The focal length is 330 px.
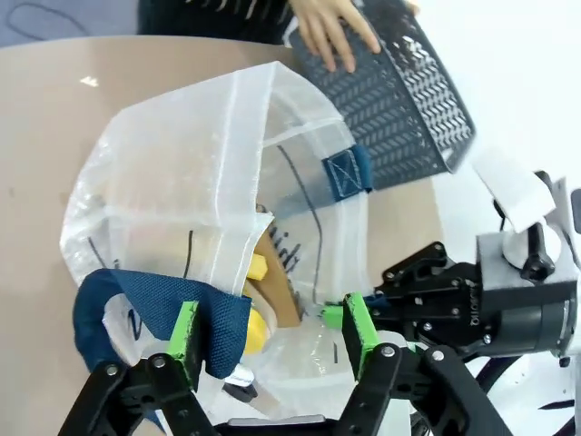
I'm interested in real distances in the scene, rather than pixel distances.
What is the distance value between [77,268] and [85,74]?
221 millimetres

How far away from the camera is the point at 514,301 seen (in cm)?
15.5

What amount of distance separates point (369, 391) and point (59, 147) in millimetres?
359

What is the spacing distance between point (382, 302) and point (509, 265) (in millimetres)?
92

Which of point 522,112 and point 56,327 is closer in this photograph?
point 56,327

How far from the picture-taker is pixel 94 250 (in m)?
0.285

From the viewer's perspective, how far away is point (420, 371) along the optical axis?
0.099 meters

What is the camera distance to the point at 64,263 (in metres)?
0.271

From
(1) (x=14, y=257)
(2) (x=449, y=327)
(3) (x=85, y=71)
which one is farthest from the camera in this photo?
(3) (x=85, y=71)

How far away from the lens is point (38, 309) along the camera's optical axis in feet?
0.810

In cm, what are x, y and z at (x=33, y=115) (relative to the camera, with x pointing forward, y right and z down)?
(25.2, -28.2, -12.8)

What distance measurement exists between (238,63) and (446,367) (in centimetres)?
47.8

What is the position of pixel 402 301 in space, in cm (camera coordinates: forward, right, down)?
(21.3, 7.2, 4.5)

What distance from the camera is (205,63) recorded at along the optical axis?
402 mm

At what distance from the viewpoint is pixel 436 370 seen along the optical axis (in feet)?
0.303

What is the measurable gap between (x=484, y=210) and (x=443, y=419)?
1298mm

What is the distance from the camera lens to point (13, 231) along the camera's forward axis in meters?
0.237

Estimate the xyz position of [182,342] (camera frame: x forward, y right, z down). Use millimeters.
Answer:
(109, -41, 39)

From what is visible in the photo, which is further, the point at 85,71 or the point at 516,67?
the point at 516,67

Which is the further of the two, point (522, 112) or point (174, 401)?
point (522, 112)

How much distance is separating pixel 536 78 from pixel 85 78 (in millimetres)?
1167

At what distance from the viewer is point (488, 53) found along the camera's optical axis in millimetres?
819

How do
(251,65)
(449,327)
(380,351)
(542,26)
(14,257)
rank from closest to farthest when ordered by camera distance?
1. (380,351)
2. (449,327)
3. (14,257)
4. (251,65)
5. (542,26)
